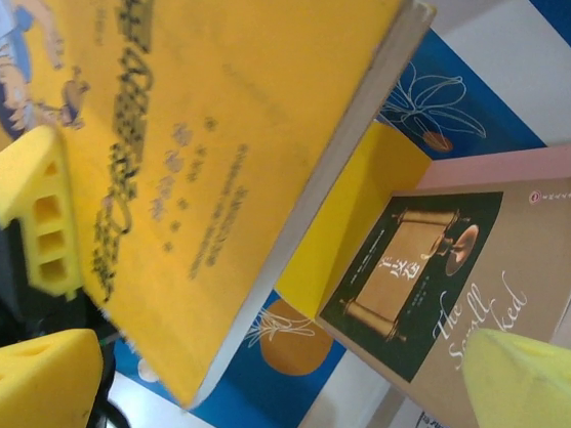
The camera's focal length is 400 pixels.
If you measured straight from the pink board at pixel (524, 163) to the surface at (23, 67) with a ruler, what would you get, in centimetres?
31.3

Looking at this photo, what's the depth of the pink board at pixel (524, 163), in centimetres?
29.6

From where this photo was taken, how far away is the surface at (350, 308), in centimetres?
33.7

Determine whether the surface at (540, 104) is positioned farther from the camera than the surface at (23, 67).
yes

